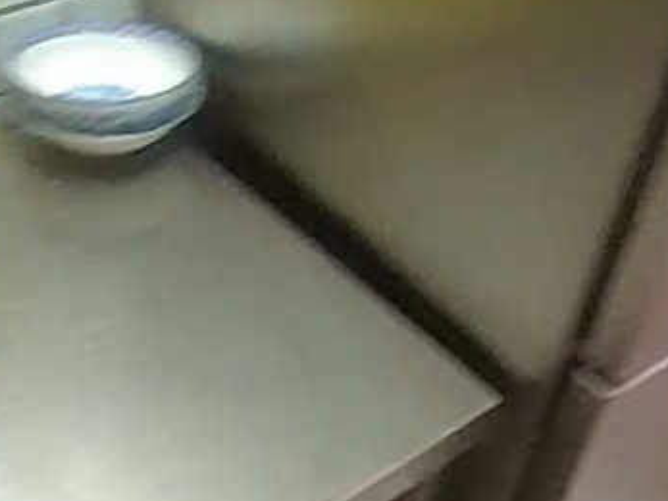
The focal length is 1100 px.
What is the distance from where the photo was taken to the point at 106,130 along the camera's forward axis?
3.679ft

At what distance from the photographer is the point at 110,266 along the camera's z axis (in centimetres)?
109.3

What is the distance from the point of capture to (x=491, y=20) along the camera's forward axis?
1231 millimetres

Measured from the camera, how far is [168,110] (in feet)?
3.690

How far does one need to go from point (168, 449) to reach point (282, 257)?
0.887 ft

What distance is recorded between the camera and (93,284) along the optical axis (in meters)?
1.073

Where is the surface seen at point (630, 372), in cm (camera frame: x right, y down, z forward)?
(24.7, 10.3, 94.1)

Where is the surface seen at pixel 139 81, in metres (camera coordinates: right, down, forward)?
(-0.216, -0.186, 1.224)

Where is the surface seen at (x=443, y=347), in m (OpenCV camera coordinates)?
(0.101, 0.091, 1.033)

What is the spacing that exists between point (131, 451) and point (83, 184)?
0.363 metres

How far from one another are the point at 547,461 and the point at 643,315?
165 millimetres

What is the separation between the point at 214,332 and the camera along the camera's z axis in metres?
1.039

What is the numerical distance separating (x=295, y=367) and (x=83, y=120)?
1.116ft

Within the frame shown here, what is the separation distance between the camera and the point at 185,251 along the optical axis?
1.121m

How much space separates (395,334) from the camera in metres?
1.040

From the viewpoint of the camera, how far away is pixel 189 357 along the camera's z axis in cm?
101.3

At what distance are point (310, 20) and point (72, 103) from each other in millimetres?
369

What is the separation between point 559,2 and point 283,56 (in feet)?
1.007
